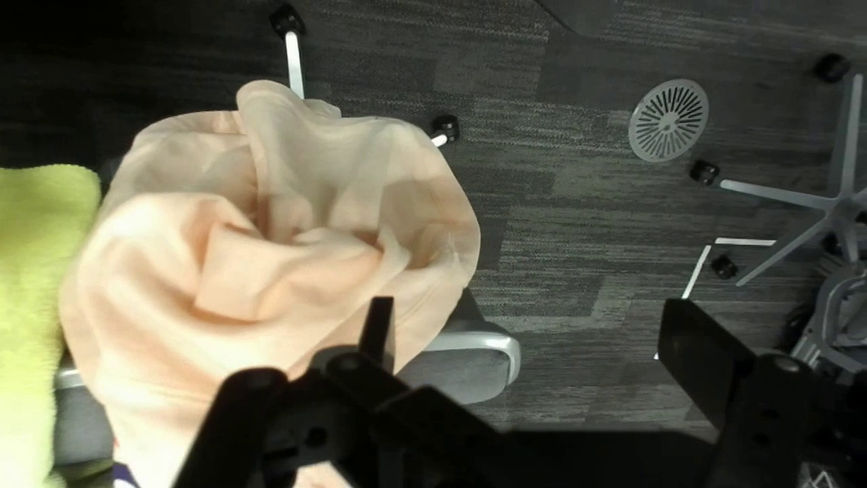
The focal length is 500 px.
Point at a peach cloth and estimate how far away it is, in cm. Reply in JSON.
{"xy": [287, 211], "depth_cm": 20.8}
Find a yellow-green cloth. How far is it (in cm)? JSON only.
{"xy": [49, 194], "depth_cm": 24.1}
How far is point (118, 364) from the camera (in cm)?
17.0
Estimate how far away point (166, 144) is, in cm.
27.6
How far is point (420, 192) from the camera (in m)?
0.269
